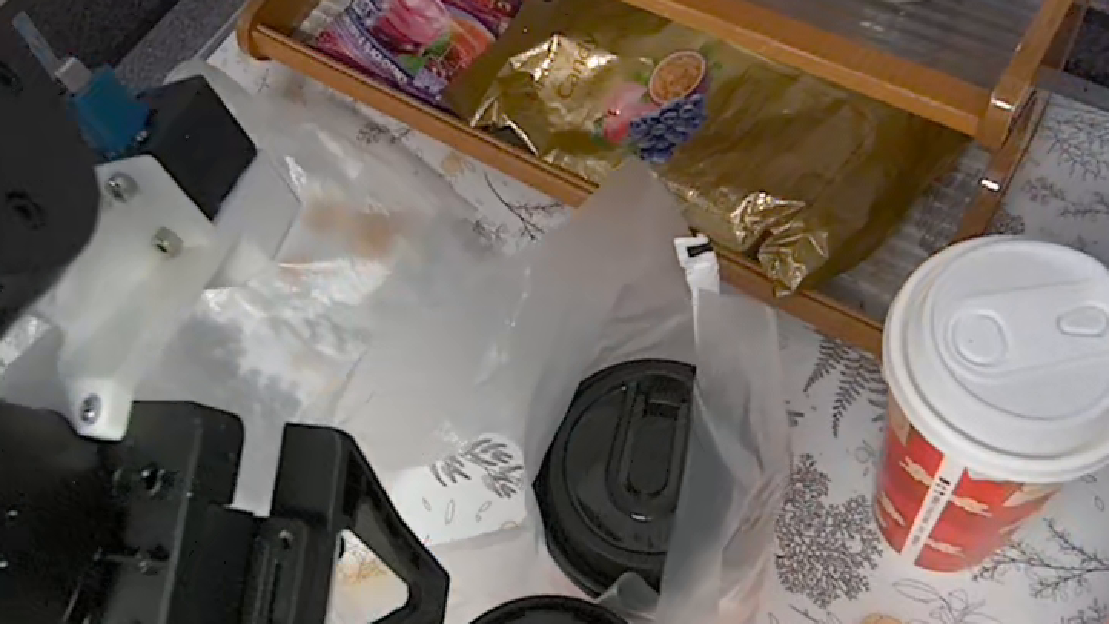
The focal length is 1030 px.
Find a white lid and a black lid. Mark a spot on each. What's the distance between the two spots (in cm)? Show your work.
White lid: pixel (1019, 354), depth ≈ 36.2 cm
Black lid: pixel (610, 475), depth ≈ 36.7 cm
Offset across the image ≈ 14.8 cm
Depth offset = 36.7 - 36.2 = 0.5 cm
Straight-line distance = √(offset across the image² + depth offset²) = √(14.8² + 0.5²) = 14.8 cm
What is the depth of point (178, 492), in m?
0.226
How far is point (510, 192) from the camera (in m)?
0.655
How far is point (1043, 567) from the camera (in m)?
0.497
